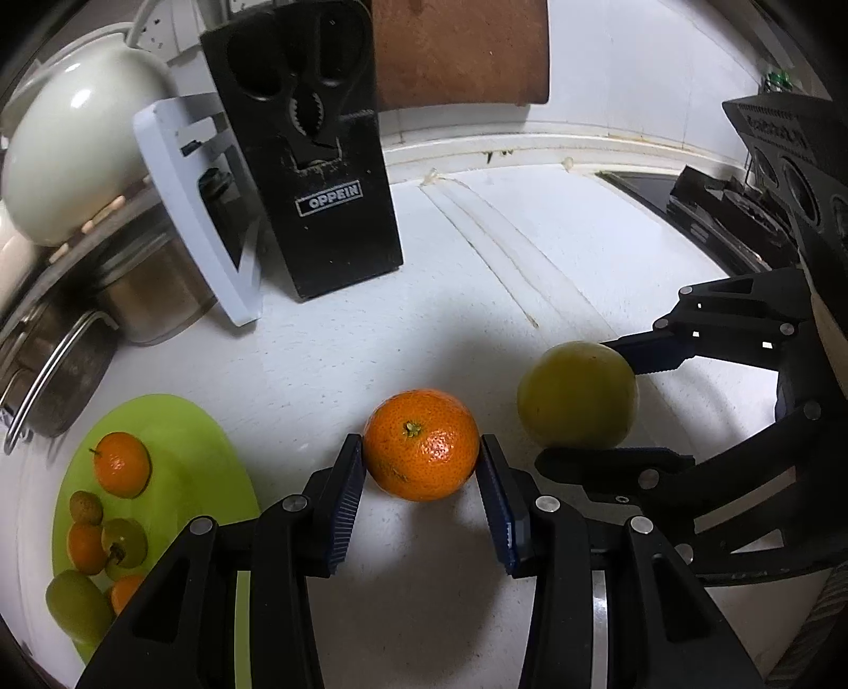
Input: In this wrist-camera shot, is the larger yellow-green fruit located at 578,395 to the right or the left of the black knife block located at 318,175?
A) left B) right
Output: B
Input: Going by the photo, to move the lime-green plate located at 180,440 to where the black knife block located at 318,175 is, would you go right or left?
A) left B) right
Output: B
Input: The orange located at 422,445 is staying where it is; to get the black knife block located at 318,175 there, must it go farther from the camera or closer to it?
A) closer B) farther
Output: A
